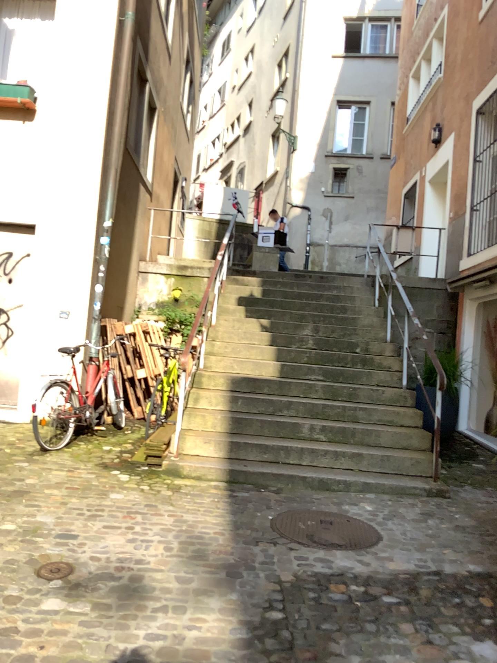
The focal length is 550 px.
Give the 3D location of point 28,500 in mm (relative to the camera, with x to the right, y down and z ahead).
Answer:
(-1468, 1130, 3650)

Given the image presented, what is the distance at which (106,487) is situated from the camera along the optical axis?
4.03 metres

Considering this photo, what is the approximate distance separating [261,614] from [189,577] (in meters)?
0.46

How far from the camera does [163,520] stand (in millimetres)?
3490

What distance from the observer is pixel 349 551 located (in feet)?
10.6

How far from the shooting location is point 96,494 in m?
3.85

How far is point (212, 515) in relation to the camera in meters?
3.67

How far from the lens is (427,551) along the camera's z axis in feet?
10.8

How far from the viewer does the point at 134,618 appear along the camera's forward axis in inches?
92.6

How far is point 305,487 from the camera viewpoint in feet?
14.7

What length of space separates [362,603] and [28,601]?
5.04ft

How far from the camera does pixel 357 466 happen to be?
4.80 meters

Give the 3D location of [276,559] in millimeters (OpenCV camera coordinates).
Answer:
(153, 1282, 3068)

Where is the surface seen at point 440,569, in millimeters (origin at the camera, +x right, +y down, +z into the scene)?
(1052, 1327, 3037)

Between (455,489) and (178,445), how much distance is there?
242cm
